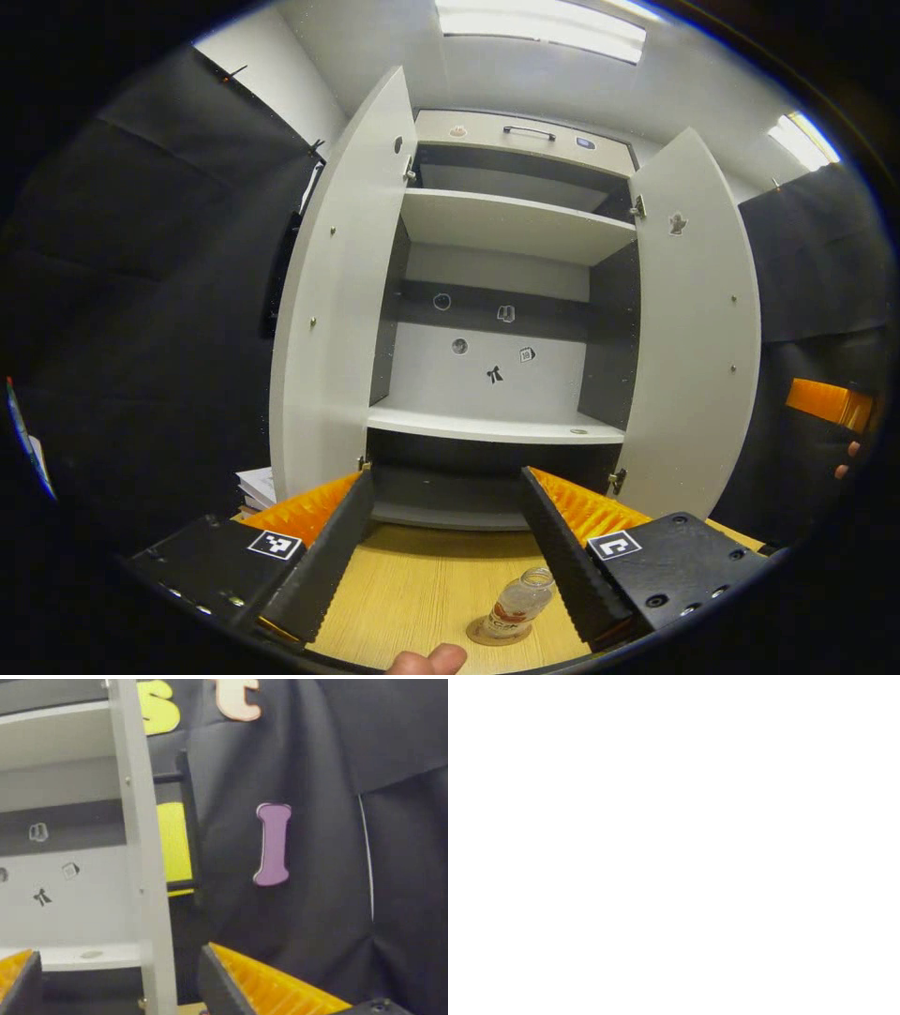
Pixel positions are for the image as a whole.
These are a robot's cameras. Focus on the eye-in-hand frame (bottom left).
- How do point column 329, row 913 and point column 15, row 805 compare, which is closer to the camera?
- Point column 15, row 805.
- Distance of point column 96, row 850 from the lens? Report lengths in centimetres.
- 72.5 cm.
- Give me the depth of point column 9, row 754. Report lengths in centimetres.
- 56.4 cm.
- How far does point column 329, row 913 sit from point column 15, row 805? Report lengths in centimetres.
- 109.1 cm.
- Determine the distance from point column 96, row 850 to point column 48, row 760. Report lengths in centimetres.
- 26.9 cm.
